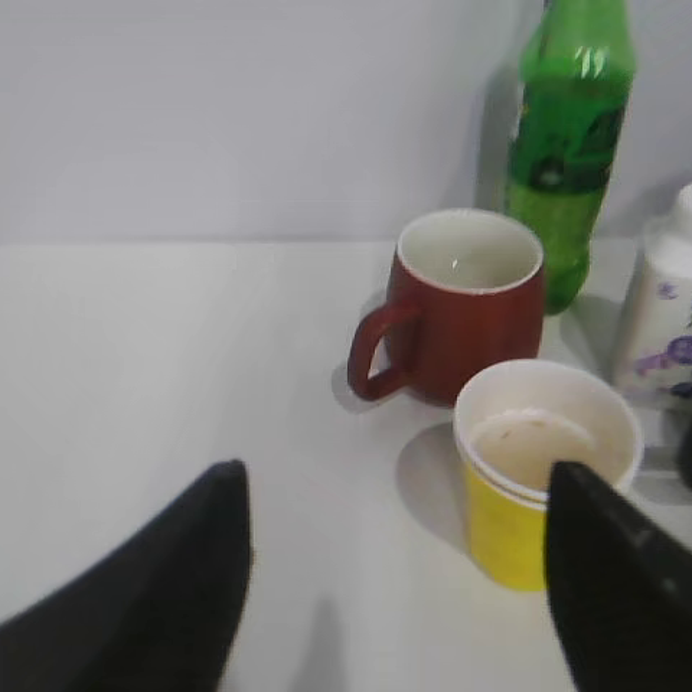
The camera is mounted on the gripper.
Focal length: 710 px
How wide do my fingers need to spread to hold the cup near (460, 313)?
Approximately 83 mm.
open gripper how much for the bottle label near (570, 121)?
Approximately 53 mm.
Distance between the bottle label near (570, 121) and the cup near (460, 313) please
Roughly 123 mm in a straight line.
Can you tell how far the cup near (460, 313) is from the camera?
Maybe 356 mm.
nearer the camera? the bottle label near (570, 121) or the coffee near (518, 443)
Closer: the coffee
